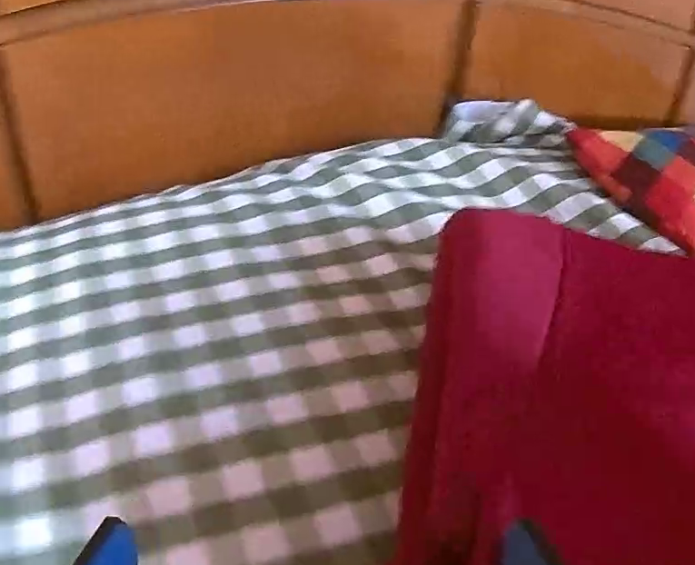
> Has the wooden panelled headboard located at [181, 47] got more than 0.2 m of space between it and the camera? Return a boolean.
True
> Which one's nearer, the point at [497, 404] or the green-and-white checked bedcover located at [44, 411]?
point at [497, 404]
> I wonder if the folded dark red garment located at [635, 465] is further away from the camera than the point at [379, 389]. Return a boolean.
False
